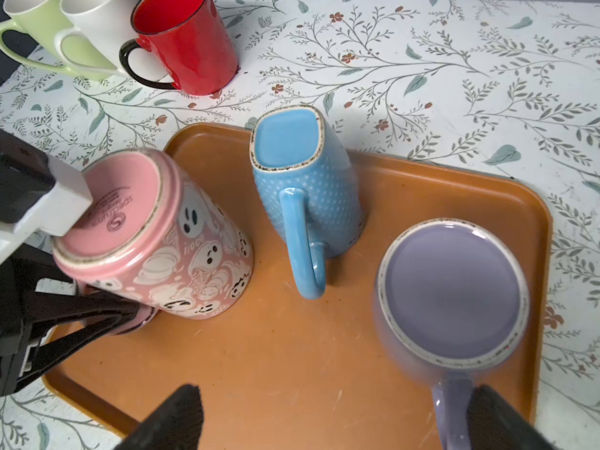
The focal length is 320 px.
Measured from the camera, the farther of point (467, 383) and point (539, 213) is point (539, 213).
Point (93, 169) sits 22.7 cm from the camera.
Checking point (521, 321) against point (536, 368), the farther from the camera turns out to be point (536, 368).
